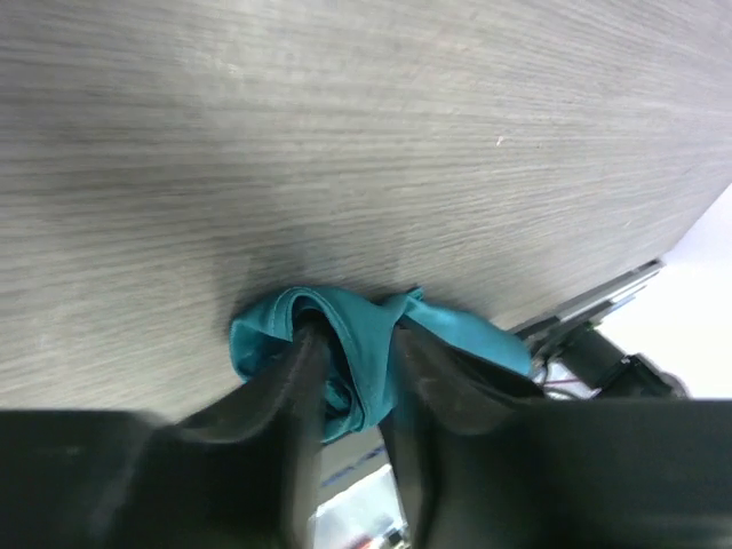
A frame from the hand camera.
Given the point at (432, 270) and the point at (606, 158), return the one farther from the camera.
A) the point at (432, 270) B) the point at (606, 158)
Answer: B
How far is the point at (130, 56) to the point at (432, 270)?
A) 10.1 cm B) 25.9 cm C) 16.2 cm
Answer: C
In this image, is the point at (149, 64) over 20 cm away from the camera?
A) No B) Yes
Answer: A
What's the z-distance of the point at (422, 292) from the camera?
A) 38.5 cm B) 22.5 cm
Answer: B
Looking at this photo, what's the depth of the point at (665, 66)?
A) 23.1 cm B) 47.5 cm
Answer: A
